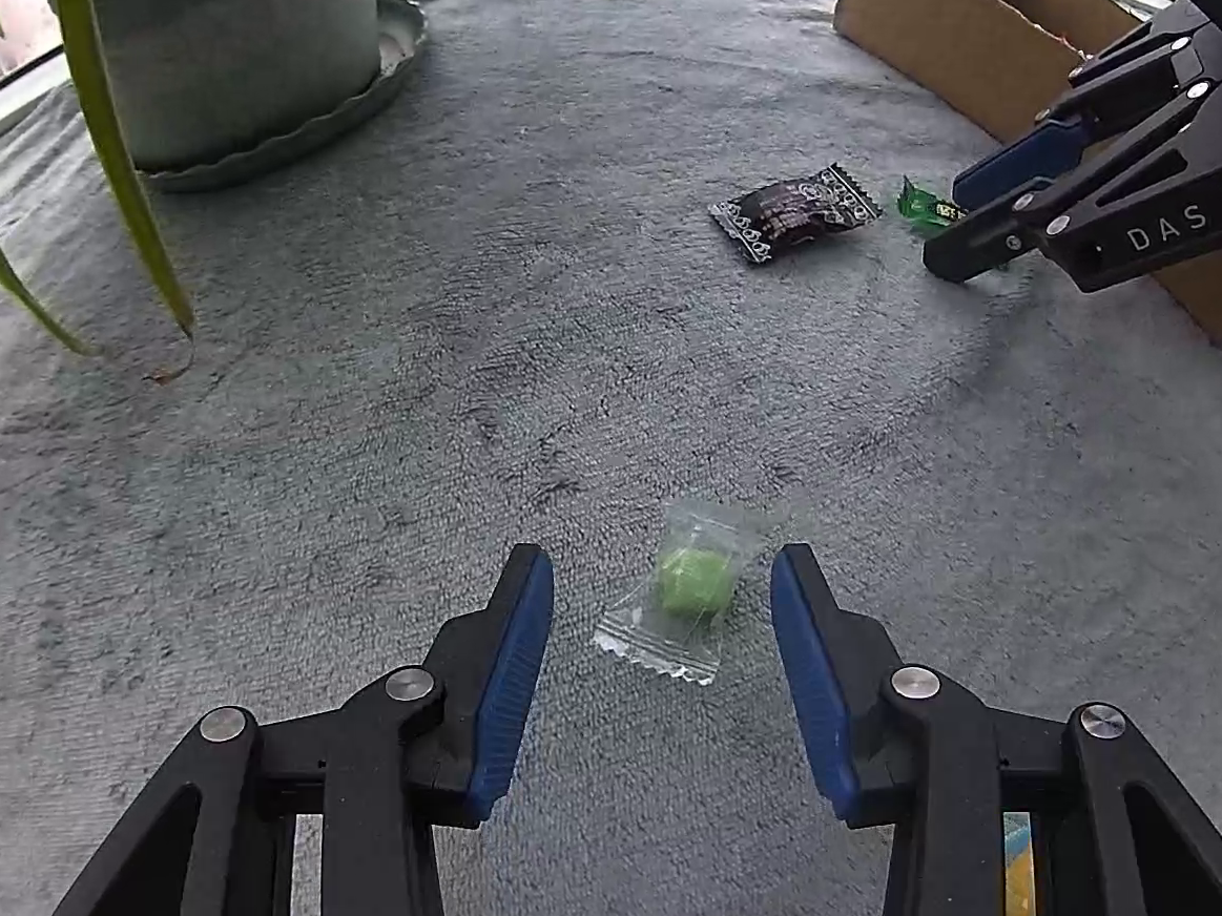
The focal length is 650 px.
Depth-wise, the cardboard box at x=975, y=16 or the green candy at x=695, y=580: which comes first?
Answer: The green candy
